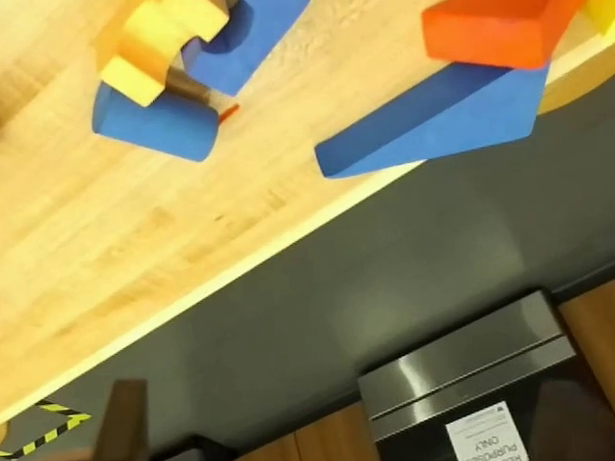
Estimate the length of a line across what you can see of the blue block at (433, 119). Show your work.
Actual span ~ 5.3 cm
Edge pixels: (425, 80), (442, 156)
Span in pixels = sqrt((442 - 425)**2 + (156 - 80)**2) = 78 px
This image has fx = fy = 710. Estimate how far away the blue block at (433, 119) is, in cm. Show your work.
Depth = focal length * actual span / span in pixels = 710 * 5.3 / 78 = 48.2 cm
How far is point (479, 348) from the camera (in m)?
2.51
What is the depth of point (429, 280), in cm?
233.5
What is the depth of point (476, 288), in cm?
241.2
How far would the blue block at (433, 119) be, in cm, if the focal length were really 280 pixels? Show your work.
Depth = focal length * actual span / span in pixels = 280 * 5.3 / 78 = 19.0 cm
